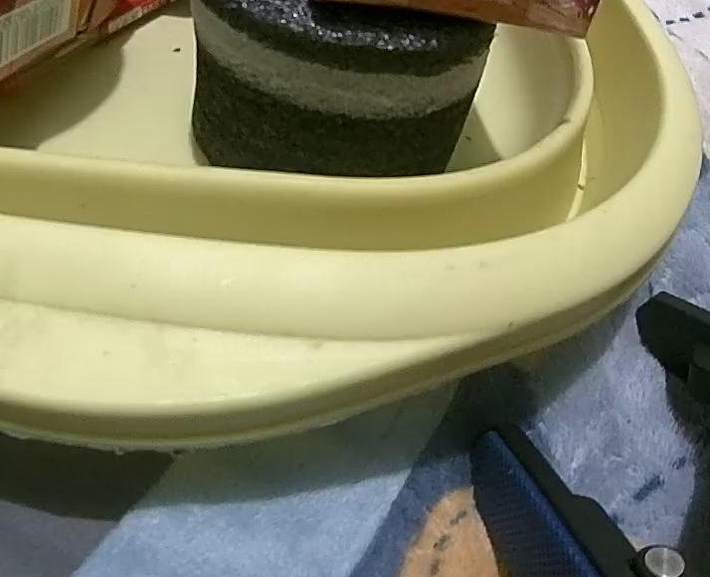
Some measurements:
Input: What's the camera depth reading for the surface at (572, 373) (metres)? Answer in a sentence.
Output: The camera is 0.130 m from the surface at (572, 373).
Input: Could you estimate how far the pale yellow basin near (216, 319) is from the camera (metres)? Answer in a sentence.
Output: I'd say 0.076 m.
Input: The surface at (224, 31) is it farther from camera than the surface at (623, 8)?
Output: no
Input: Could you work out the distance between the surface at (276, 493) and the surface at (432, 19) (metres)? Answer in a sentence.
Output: They're about 0.087 m apart.
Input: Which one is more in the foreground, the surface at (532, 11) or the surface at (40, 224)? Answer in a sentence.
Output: It's the surface at (40, 224).
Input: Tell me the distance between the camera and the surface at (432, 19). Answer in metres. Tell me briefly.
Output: Maybe 0.103 m.
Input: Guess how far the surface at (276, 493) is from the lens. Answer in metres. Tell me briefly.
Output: 0.098 m from the camera.
